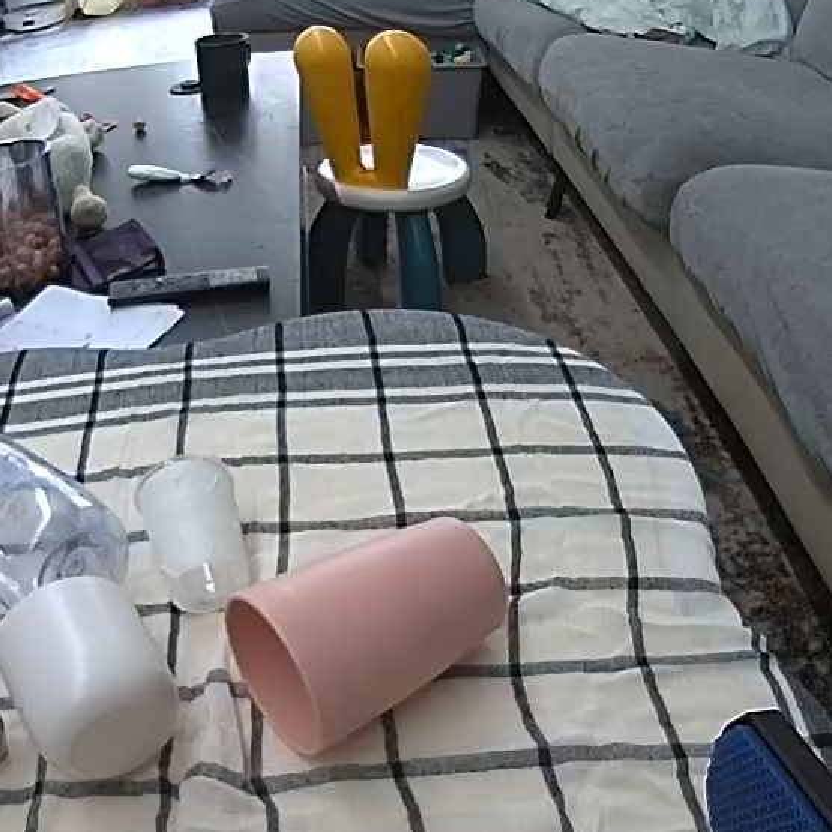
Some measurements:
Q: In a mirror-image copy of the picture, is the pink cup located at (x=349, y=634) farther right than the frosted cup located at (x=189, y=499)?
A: no
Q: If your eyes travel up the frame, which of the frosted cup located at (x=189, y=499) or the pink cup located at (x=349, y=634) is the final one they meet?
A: the frosted cup
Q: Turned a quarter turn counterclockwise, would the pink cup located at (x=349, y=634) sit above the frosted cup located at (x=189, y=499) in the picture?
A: yes
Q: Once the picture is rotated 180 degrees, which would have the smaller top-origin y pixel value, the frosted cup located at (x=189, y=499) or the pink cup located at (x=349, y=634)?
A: the pink cup
